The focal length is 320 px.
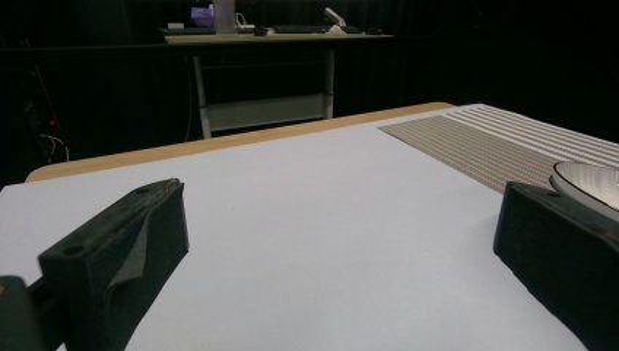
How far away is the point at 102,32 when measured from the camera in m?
1.35

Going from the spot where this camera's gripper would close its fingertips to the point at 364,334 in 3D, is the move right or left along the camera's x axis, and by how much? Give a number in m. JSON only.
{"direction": "right", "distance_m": 0.025}

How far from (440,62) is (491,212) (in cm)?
124.1

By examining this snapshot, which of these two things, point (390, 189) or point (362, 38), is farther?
point (362, 38)

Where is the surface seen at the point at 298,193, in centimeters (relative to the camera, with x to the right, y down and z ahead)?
(-1.3, 2.0, 35.6)

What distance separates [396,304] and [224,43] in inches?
45.79

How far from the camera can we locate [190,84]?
63.69 inches

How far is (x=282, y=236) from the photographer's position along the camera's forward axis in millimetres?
289

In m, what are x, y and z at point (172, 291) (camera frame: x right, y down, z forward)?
(-0.100, 0.084, 0.230)

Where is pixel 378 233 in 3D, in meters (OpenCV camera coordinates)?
(0.064, 0.053, 0.295)

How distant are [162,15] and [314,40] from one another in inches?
28.77

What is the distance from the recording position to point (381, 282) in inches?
9.51

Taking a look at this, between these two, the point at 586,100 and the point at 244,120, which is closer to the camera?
the point at 586,100

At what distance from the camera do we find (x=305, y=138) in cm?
49.8

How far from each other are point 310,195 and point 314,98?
5.315 ft

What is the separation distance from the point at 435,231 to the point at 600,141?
0.40 m

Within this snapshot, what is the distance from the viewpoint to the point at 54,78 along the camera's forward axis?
1.47m

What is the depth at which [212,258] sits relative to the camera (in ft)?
0.86

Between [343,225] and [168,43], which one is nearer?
[343,225]

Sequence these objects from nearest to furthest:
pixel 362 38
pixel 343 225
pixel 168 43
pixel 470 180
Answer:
pixel 343 225 → pixel 470 180 → pixel 168 43 → pixel 362 38

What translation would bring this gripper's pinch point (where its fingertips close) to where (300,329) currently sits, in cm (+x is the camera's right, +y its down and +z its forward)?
(-1.6, 9.2, 9.2)

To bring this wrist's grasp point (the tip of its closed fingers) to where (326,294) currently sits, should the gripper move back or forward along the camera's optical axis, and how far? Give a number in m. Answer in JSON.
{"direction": "forward", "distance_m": 0.118}

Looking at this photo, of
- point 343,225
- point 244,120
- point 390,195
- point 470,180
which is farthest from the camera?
point 244,120

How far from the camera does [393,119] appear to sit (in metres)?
0.58

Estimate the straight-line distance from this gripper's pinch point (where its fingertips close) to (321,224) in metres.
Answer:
0.20

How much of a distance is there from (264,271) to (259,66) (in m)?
1.63

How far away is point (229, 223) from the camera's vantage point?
1.003 ft
